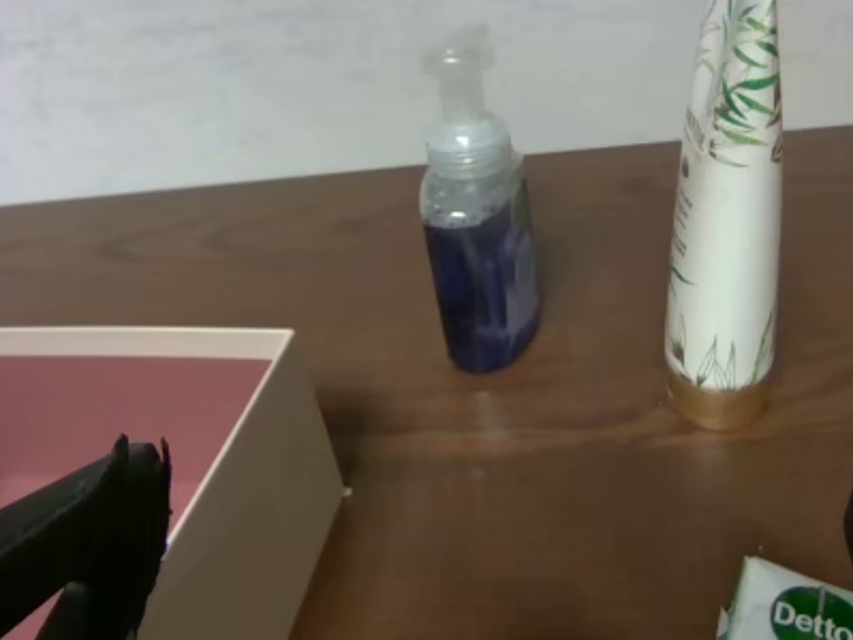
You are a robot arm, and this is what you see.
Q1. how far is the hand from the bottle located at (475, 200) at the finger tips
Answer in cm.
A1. Around 23.9 cm.

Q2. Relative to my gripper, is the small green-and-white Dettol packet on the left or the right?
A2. Right.

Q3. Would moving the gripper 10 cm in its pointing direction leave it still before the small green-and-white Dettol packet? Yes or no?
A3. No.

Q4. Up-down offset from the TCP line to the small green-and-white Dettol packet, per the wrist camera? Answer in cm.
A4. Down: 12.0 cm.

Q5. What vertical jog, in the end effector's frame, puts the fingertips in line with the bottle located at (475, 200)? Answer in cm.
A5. Down: 4.2 cm.

